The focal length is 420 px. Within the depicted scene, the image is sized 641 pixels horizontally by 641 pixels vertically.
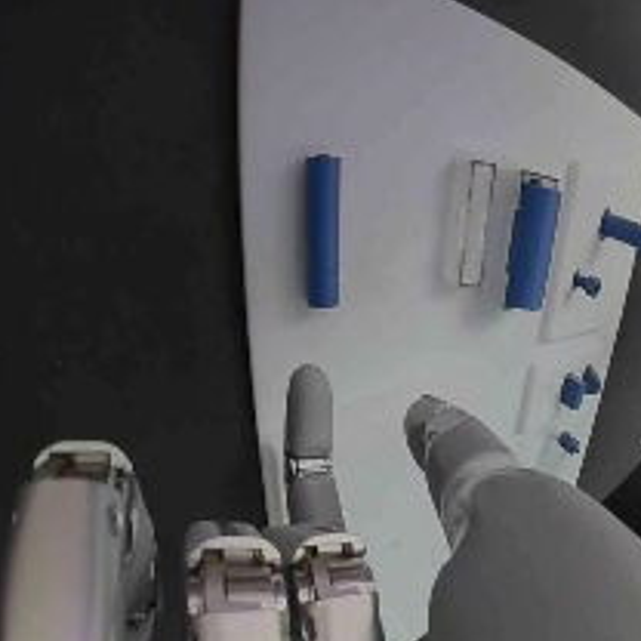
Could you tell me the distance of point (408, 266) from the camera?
217 millimetres

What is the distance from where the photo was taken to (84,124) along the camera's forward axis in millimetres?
139

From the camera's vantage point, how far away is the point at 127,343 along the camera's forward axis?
16.2 cm

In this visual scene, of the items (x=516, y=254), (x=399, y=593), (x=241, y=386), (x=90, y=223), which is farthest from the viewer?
(x=399, y=593)

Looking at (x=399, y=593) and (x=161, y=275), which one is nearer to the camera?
(x=161, y=275)

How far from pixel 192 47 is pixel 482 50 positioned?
14.5cm

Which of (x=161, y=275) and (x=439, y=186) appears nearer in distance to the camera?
(x=161, y=275)

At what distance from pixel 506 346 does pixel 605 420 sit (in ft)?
0.864

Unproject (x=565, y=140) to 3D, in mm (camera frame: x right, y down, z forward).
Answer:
(158, -110, 252)

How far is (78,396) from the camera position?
6.12 inches

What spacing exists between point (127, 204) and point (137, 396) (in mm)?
61

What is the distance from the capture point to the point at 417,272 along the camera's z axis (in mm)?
220

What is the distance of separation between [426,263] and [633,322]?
335mm

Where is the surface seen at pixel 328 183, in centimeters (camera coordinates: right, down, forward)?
(0.2, -4.4, 16.8)

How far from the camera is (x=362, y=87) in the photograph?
182mm

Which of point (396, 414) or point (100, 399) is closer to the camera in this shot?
point (100, 399)

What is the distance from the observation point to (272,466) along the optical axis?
0.199 m

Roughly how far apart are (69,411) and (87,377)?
14mm

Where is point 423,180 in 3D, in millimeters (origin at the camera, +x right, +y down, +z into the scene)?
(50, -59, 209)

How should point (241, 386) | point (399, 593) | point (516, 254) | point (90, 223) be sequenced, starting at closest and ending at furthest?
point (90, 223) → point (241, 386) → point (516, 254) → point (399, 593)

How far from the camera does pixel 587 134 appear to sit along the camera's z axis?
26.1 centimetres

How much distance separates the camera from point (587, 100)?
25.3cm

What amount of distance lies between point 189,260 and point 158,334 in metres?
0.026
